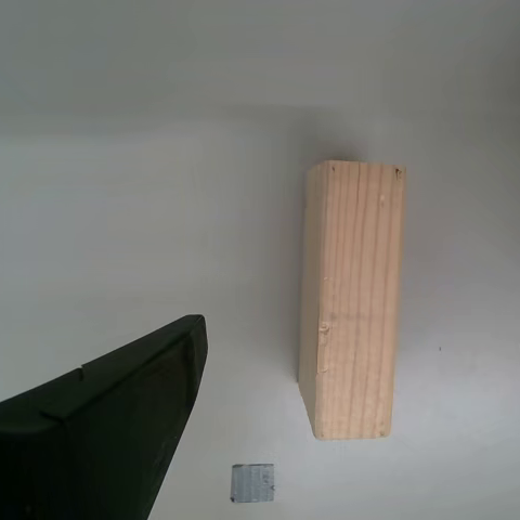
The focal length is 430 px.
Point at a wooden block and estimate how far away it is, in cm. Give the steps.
Pixel: (354, 199)
Edges: (343, 438), (357, 163)
Apparent size = √((357 − 343)² + (438 − 163)²) = 275 px
Real size ≈ 12.2 cm
Distance from the camera = focal length × real size / apparent size = 430 × 12.2 / 275 = 19.1 cm
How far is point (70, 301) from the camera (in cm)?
22.6
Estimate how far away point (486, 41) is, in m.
0.244
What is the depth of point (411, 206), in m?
0.250
